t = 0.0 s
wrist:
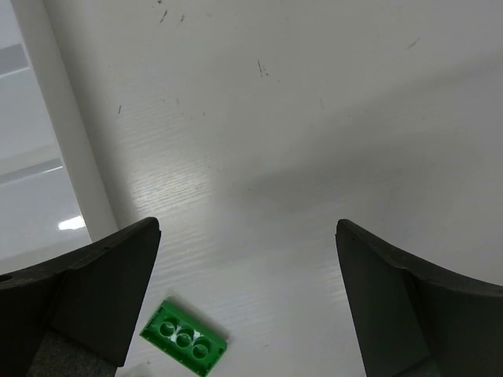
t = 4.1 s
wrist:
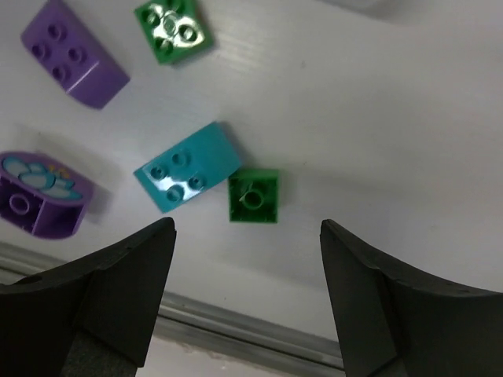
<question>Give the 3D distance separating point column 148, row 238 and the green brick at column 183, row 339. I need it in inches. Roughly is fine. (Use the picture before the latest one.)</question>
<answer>Around 6 inches</answer>
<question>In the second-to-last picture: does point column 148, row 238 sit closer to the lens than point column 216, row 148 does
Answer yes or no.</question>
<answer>Yes</answer>
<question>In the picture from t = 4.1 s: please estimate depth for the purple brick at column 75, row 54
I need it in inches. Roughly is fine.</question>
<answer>Around 7 inches</answer>
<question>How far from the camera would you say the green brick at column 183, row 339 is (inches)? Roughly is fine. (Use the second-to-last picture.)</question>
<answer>Around 10 inches</answer>
